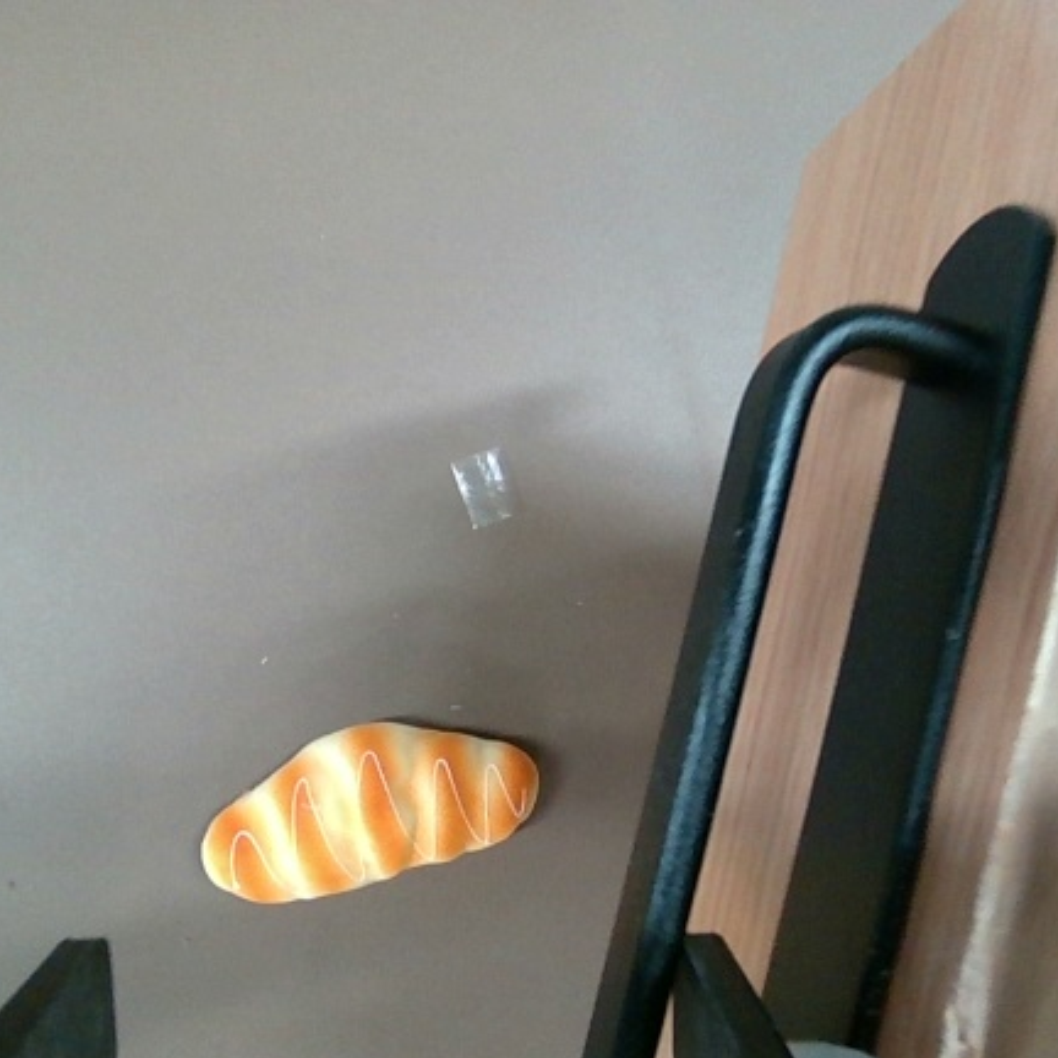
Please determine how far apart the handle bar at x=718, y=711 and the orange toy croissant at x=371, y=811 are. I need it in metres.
0.241 metres.

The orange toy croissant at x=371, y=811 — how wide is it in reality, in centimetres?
6.0 centimetres.

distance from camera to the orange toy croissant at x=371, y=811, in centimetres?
36.0 centimetres.

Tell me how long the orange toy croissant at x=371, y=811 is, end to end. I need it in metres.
0.134 metres.

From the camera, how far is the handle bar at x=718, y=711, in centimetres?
13.8 centimetres.

